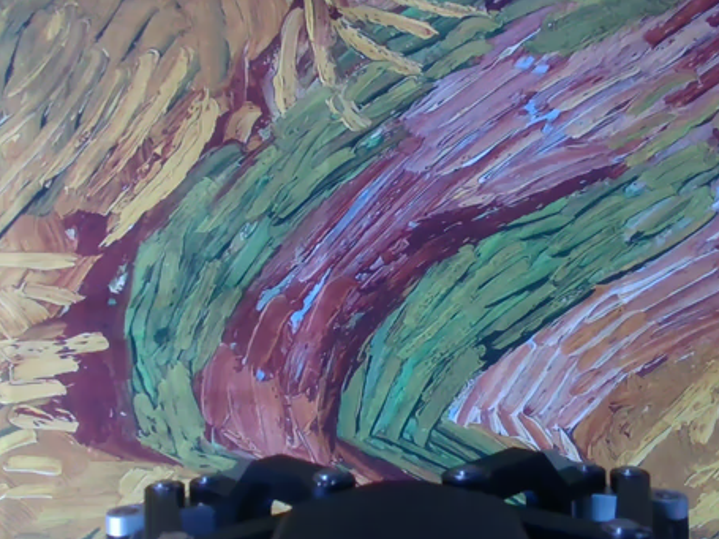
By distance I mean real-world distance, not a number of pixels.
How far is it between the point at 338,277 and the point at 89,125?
6.71 inches

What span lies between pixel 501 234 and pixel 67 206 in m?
0.256

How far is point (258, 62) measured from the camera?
426 mm

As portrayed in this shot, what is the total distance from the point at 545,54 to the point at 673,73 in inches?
3.04

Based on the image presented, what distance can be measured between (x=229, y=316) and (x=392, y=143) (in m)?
0.141

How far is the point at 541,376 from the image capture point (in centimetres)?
42.0

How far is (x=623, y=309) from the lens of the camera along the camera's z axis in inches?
16.44

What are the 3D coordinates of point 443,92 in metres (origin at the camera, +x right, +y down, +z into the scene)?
(0.050, -0.105, 0.420)

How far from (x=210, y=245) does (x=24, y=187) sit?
0.113 metres

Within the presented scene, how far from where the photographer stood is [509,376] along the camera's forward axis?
0.421 metres

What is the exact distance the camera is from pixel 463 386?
423 mm

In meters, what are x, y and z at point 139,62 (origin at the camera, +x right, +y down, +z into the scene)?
(-0.128, -0.121, 0.429)

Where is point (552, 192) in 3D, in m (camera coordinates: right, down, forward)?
(0.115, -0.046, 0.418)

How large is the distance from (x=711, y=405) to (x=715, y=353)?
0.102 feet

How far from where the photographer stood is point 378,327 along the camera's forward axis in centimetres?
42.4

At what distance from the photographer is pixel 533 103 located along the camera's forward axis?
16.44 inches

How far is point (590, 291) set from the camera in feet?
1.372

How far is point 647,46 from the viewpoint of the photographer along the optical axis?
414mm
